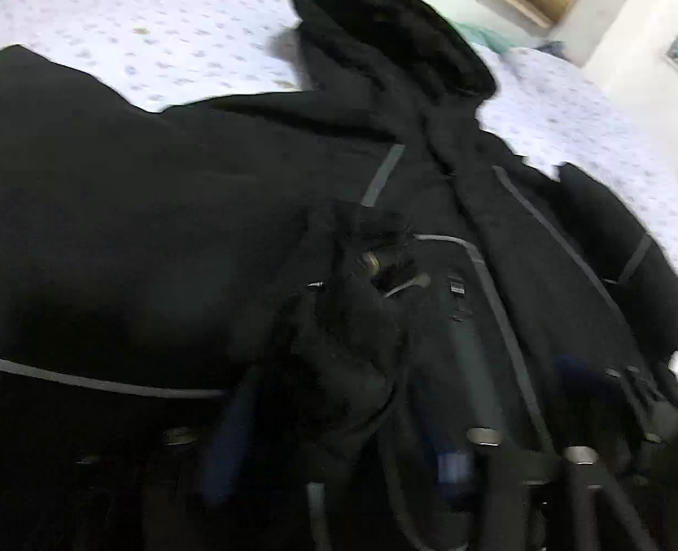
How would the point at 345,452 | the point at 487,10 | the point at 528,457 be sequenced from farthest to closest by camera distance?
the point at 487,10 > the point at 345,452 > the point at 528,457

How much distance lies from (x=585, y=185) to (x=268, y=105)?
0.34 meters

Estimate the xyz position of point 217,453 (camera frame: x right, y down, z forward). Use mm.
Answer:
(-29, 43, 69)

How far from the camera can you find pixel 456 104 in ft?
1.08

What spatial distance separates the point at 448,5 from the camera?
620 mm

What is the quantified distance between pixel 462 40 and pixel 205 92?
1.027 feet

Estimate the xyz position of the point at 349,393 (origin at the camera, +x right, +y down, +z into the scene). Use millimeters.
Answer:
(3, 35, 96)

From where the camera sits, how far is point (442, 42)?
1.034ft

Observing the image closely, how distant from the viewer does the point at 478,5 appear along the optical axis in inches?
24.52

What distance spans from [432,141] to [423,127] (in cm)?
2.3

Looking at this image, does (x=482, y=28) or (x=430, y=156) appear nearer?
(x=430, y=156)

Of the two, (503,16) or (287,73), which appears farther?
(503,16)

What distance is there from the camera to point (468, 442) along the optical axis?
7.3cm

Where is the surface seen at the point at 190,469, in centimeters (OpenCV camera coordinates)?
(-3.4, 4.4, 6.2)

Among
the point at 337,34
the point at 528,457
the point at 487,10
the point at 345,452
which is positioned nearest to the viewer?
the point at 528,457

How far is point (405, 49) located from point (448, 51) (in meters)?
0.05

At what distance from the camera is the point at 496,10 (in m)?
0.63

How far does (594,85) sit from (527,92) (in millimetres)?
271

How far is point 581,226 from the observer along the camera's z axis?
29.6cm

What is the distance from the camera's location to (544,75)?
0.61 m

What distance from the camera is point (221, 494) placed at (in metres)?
0.06

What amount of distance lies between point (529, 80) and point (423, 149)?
630 millimetres
